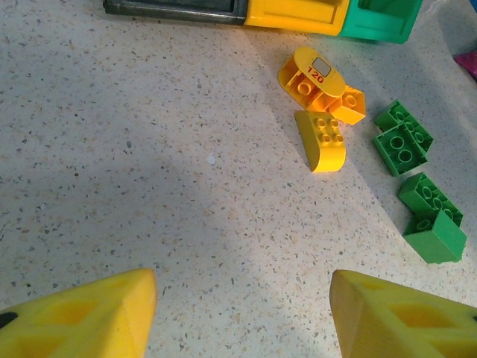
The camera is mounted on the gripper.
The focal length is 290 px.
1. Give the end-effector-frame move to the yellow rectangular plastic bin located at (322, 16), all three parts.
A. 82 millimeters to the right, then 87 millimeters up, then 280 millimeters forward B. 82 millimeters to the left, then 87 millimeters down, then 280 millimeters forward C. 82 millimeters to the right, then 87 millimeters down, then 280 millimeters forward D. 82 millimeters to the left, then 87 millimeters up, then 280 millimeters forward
A
